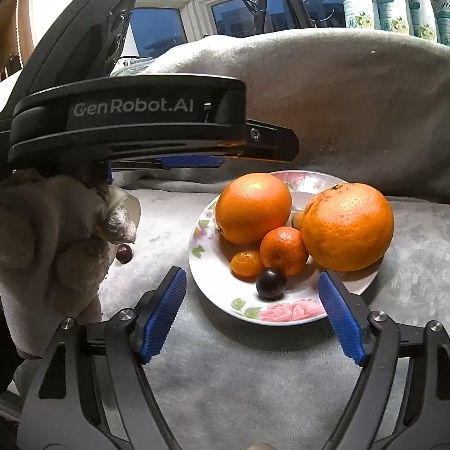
If the dark red round fruit at <124, 254> were stacked directly on top of the smaller orange kumquat-like fruit at <247, 263>, which way would the dark red round fruit at <124, 254> have to shift sideways in the image: right or left?
=> right
Sweeping your eyes right to left across the picture, which one do you see second, the dark purple round fruit at <271, 282> or the dark red round fruit at <124, 254>?
=> the dark red round fruit
A vertical line sweeps across the photo from right to left. Which does it reach last, the speckled large orange at <347, 226> or the smooth large orange at <253, 207>?
=> the smooth large orange
Taking horizontal pixel position as a number rising toward the right, does the smaller orange kumquat-like fruit at <247, 263> score lower than the speckled large orange at <347, 226>?
=> yes
